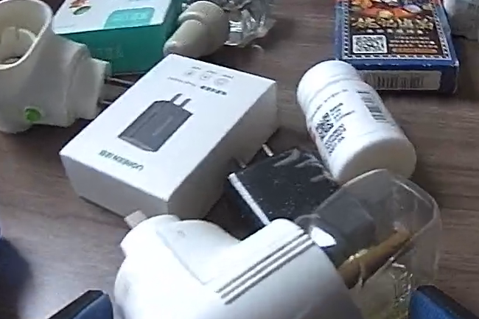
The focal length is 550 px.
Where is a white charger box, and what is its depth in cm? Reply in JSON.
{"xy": [164, 148], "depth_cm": 20.5}
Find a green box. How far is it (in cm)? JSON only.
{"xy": [123, 8], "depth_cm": 28.4}
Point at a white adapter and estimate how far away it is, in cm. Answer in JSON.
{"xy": [29, 75], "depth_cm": 22.9}
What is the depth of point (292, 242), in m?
0.121
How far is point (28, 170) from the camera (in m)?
0.245
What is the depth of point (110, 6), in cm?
28.7
